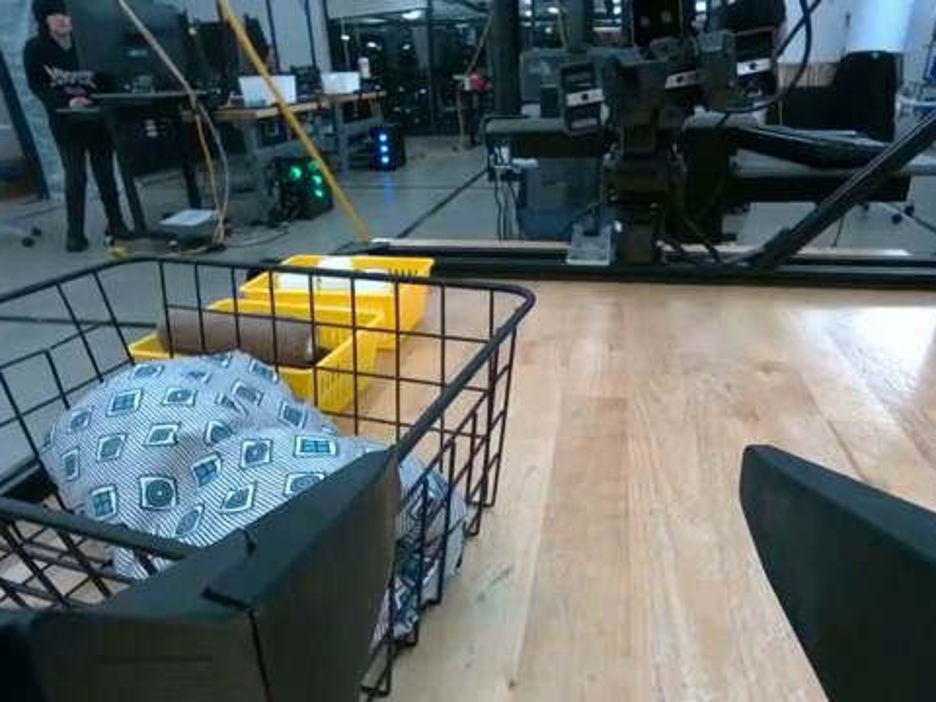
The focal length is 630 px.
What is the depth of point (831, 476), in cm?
9.0
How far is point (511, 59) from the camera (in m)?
1.15
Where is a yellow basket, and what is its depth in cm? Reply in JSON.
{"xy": [334, 383], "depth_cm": 46.3}
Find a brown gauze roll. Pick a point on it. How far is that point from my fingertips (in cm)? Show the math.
Where the fingertips would meet: pixel (572, 466), depth ≈ 11.0 cm
Brown gauze roll: pixel (268, 334), depth ≈ 46.6 cm
Ahead = object depth − fingertip depth = 46.6 − 11.0 = 35.6 cm
Right of the fingertips ≈ -19.2 cm
Down from the fingertips ≈ -3.5 cm
Distance = √(ahead² + right² + down²) = √(35.6² + (-19.2)² + (-3.5)²) = 40.6 cm
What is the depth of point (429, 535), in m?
0.28
